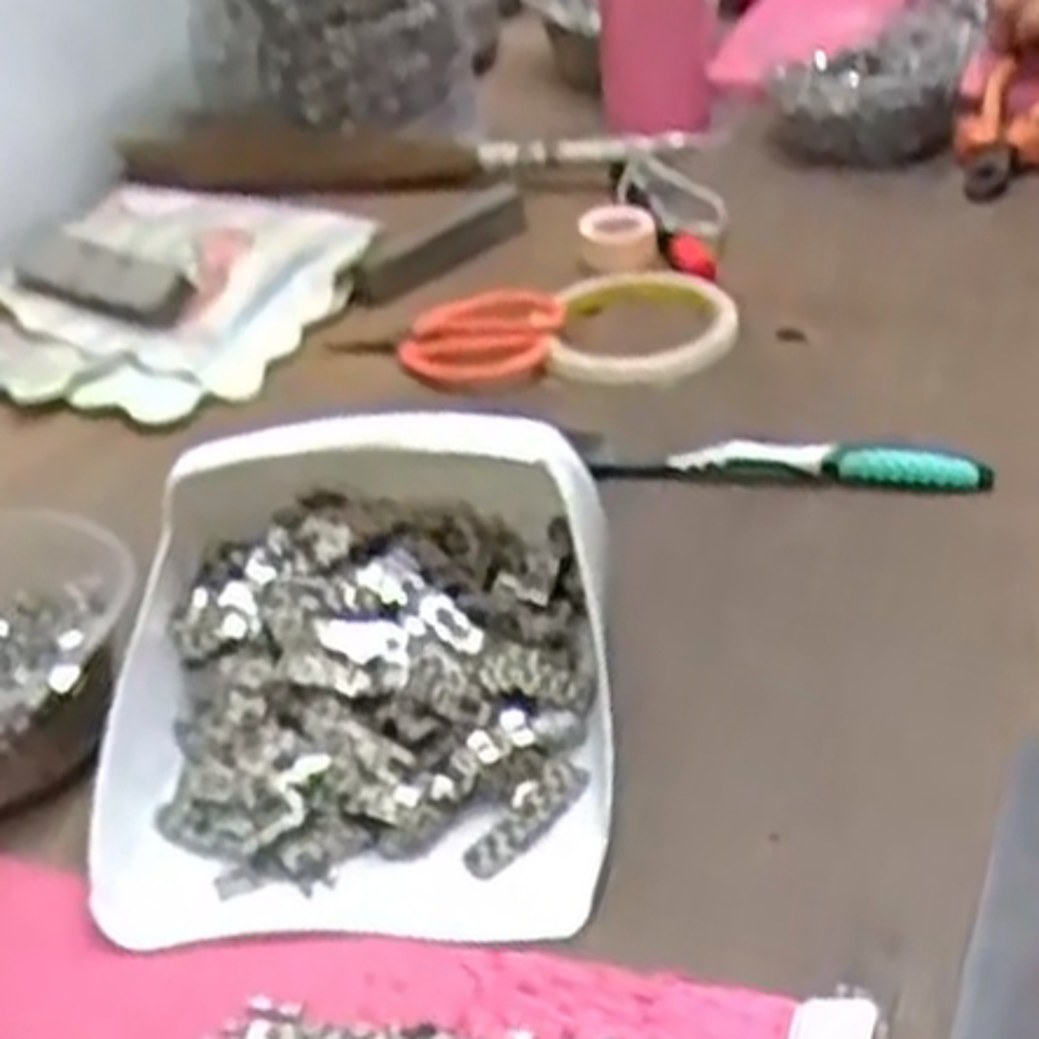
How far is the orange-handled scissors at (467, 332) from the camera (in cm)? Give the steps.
Edges: (387, 348), (565, 323)
True span parallel to the image plane ≈ 8.5 cm
Apparent span = √((565 − 387)² + (348 − 323)²) = 180 px
Focal length ≈ 1750 px
Depth = focal length × true span / apparent span = 1750 × 8.5 / 180 = 82.6 cm
